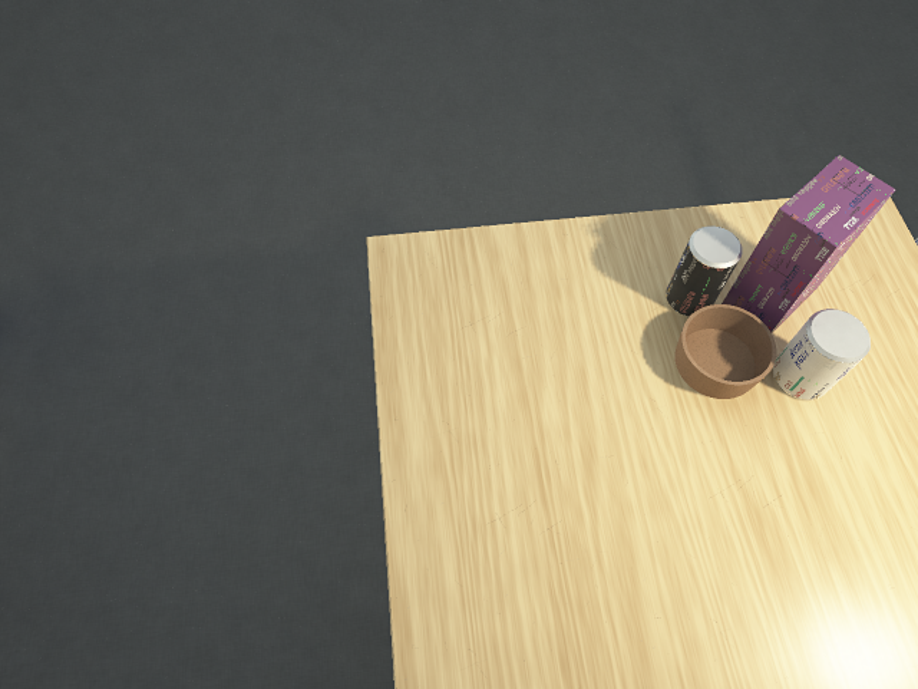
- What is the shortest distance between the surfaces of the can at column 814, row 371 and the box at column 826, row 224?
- roughly 1.0 inches
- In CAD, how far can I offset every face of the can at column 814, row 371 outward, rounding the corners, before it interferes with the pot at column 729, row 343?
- roughly 0.5 inches
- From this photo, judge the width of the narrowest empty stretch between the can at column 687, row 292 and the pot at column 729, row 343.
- roughly 0.4 inches
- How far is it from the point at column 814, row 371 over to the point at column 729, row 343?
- roughly 4.8 inches
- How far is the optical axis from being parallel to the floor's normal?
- roughly 30°
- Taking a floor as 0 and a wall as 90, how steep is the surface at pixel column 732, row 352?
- roughly 0°
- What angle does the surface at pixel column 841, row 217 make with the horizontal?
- roughly 0°
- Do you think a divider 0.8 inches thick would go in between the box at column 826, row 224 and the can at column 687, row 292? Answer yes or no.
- no
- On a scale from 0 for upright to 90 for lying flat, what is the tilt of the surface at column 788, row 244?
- roughly 0°
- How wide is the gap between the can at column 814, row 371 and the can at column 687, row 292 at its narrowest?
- roughly 4.2 inches
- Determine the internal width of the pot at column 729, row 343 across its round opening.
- roughly 4.3 inches
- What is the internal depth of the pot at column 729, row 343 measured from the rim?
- roughly 1.9 inches
